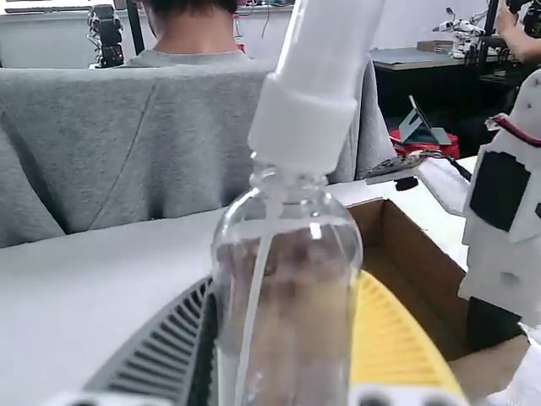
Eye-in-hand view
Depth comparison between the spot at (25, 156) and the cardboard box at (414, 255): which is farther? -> the spot at (25, 156)
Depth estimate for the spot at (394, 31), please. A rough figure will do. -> approximately 1.96 meters
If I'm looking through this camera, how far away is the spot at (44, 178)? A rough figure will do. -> approximately 0.41 meters
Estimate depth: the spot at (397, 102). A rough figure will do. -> approximately 1.64 meters
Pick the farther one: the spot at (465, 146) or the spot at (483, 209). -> the spot at (465, 146)
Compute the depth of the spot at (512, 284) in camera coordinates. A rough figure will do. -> approximately 0.20 meters
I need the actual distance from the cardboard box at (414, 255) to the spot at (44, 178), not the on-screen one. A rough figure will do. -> approximately 0.38 meters
